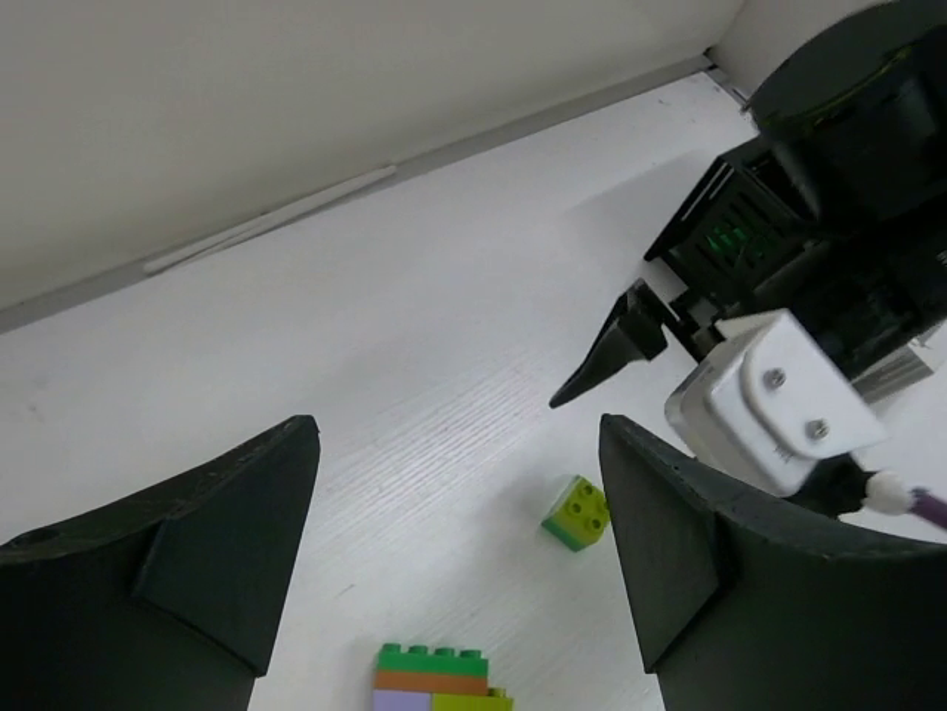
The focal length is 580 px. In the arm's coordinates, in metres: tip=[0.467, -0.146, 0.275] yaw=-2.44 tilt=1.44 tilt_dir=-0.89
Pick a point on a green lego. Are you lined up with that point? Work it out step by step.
Green lego: at (577, 519)
Where the gripper would land if lowered straight down: (381, 599)
Offset right in the image: about 0.122 m
Offset up in the image: about 0.048 m
Image right, in the arm's axes = (cos(yaw), sin(yaw)) = (cos(-2.44), sin(-2.44)) = (-0.764, -0.645)
Image up, in the arm's axes = (-sin(yaw), cos(yaw)) = (0.645, -0.764)
Move = offset right * image right + offset up * image up = 0.122 * (-0.764, -0.645) + 0.048 * (0.645, -0.764) = (-0.062, -0.115) m
New position = tip + move = (0.467, -0.146) + (-0.062, -0.115) = (0.405, -0.261) m
Distance to move = sqrt((-0.062)^2 + (-0.115)^2) = 0.131 m
Lined up (within 0.02 m)? 0.131 >= 0.02, so no
